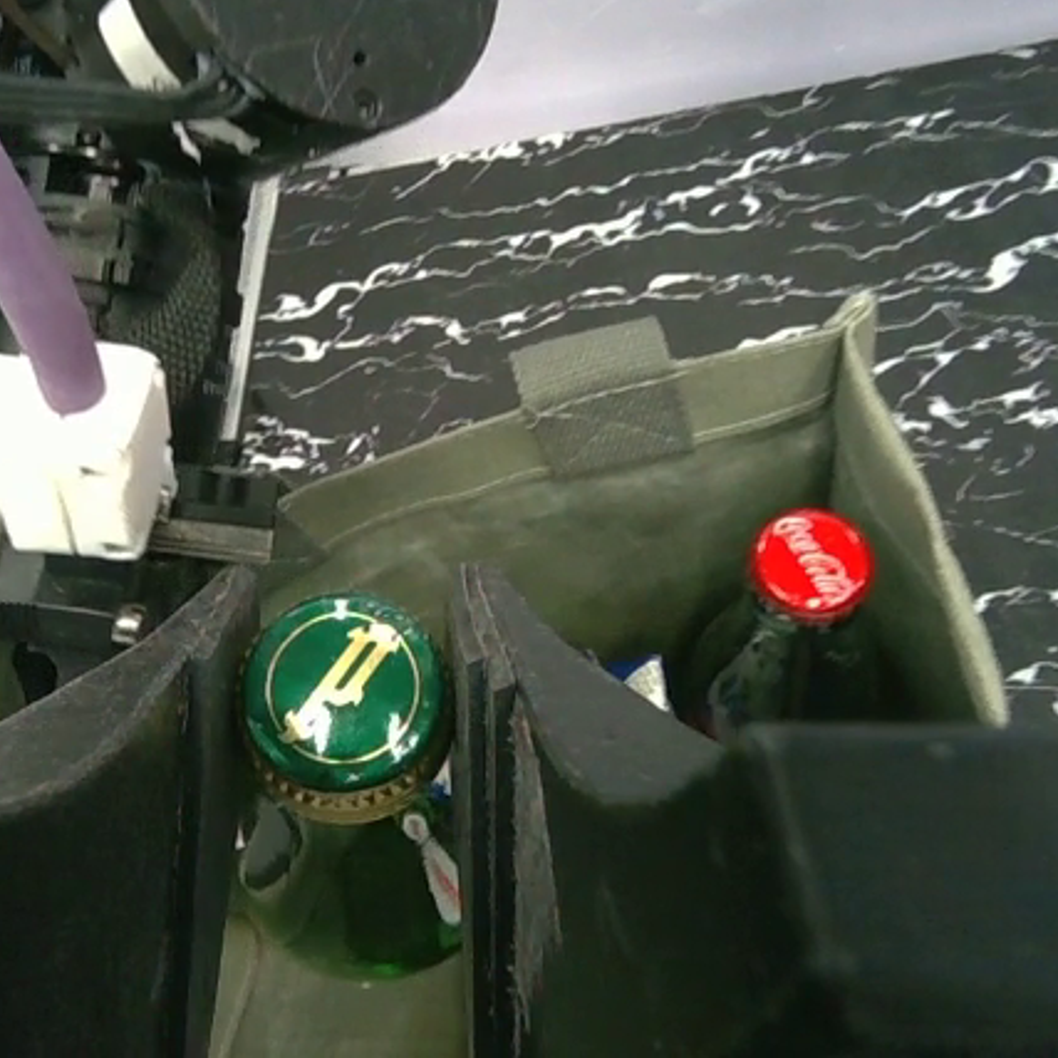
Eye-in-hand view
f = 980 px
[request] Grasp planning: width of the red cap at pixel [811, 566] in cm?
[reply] It measures about 2.6 cm.
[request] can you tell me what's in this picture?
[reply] a dark gripper reaches into an olive green fabric bin holding glass bottles, one with a green and gold cap and one with a red cap, on a black surface with white marbling.
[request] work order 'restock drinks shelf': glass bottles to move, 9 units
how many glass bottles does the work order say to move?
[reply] the work order says to move 9 units.
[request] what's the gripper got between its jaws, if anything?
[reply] a green-capped glass bottle
